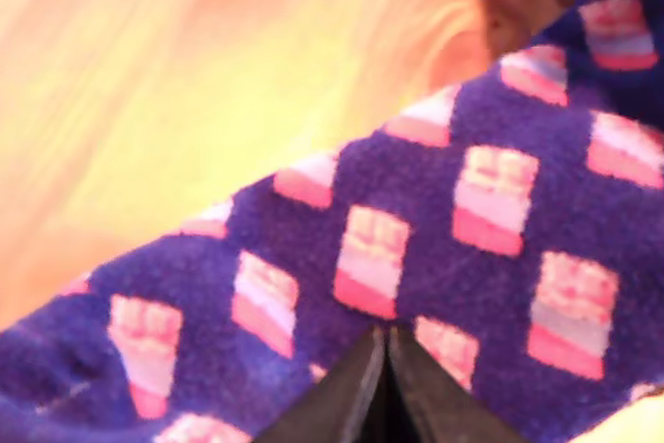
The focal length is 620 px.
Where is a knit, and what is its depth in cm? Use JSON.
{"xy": [493, 217], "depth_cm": 12.9}
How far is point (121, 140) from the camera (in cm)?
16.3
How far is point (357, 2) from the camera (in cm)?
17.5
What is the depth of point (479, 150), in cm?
13.5
